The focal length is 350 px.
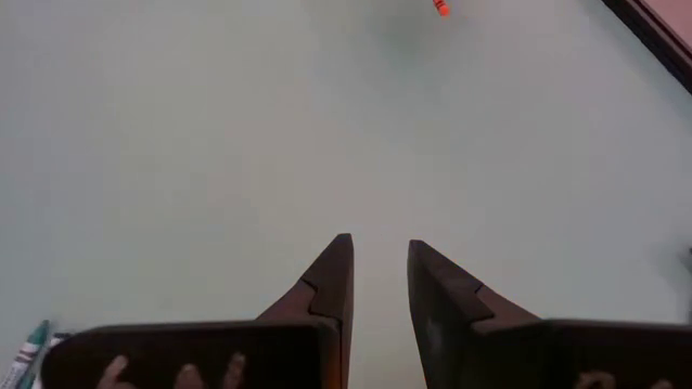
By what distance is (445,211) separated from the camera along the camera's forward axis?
273 millimetres

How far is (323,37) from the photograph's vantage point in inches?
12.62

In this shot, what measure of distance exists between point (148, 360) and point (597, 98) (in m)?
0.402

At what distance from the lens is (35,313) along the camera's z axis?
0.736ft

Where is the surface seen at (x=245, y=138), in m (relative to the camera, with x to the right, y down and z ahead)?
(-0.079, -0.045, 0.279)

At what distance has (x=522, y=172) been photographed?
0.291m

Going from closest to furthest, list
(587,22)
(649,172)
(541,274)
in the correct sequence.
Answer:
(541,274)
(649,172)
(587,22)

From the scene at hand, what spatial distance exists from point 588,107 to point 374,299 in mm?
267

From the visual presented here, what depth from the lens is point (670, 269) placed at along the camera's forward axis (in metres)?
0.273

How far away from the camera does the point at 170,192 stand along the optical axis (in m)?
0.259

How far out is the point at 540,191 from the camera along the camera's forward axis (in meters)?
0.287

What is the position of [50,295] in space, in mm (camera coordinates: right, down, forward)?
(-192, 65, 229)

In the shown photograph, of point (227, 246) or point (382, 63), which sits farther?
point (382, 63)

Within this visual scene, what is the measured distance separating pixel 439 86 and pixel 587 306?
0.212 m

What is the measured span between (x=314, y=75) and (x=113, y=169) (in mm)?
173

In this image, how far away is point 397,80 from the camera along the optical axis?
0.312 m

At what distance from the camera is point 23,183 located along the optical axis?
251 millimetres

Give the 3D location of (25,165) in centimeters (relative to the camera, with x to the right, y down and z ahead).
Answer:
(-23.3, -2.1, 25.6)

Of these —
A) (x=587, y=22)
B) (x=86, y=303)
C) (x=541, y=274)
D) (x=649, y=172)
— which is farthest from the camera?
(x=587, y=22)

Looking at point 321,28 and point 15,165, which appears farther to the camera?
point 321,28

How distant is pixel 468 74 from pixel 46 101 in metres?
0.351

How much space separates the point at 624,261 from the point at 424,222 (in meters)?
0.162

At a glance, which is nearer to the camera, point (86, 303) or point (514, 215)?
point (86, 303)
